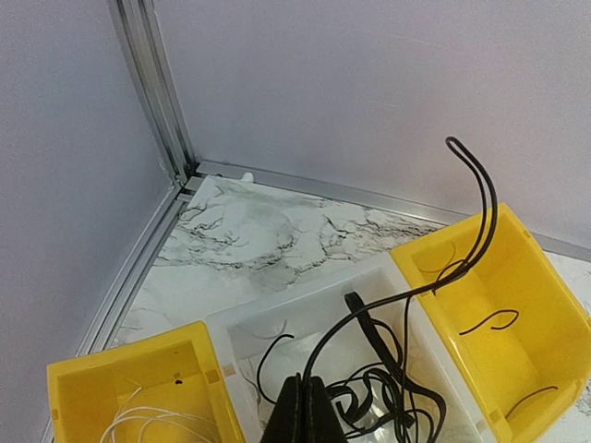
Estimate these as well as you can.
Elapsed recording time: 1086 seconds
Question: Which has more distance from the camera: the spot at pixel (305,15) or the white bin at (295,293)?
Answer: The spot at pixel (305,15).

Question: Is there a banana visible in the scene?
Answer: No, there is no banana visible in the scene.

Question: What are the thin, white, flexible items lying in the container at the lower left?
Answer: They appear to be thin white cables or cords.

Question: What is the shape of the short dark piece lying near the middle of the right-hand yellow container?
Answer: It is a thin, curved strand with a hooked end.

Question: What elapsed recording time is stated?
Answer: 1086 seconds

